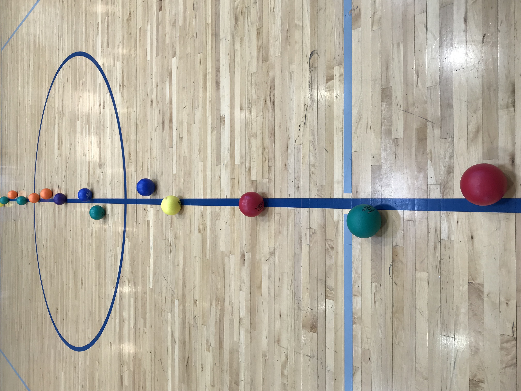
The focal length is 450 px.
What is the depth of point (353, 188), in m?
2.60
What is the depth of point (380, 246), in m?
2.50
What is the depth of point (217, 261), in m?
3.38
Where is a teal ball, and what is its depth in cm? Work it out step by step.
Pixel: (363, 221)
Opposite edges: (347, 217), (381, 224)
Size in the image = √((381 − 347)² + (224 − 217)²) = 35 px
Real size ≈ 18.2 cm
Distance from the camera = focal length × real size ÷ size in the image = 450 × 18.2 ÷ 35 = 234.0 cm
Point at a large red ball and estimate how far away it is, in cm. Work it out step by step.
Pixel: (483, 184)
Opposite edges: (459, 184), (506, 184)
Size in the image = 506 − 459 = 47 px
Real size ≈ 21.2 cm
Distance from the camera = focal length × real size ÷ size in the image = 450 × 21.2 ÷ 47 = 203.0 cm
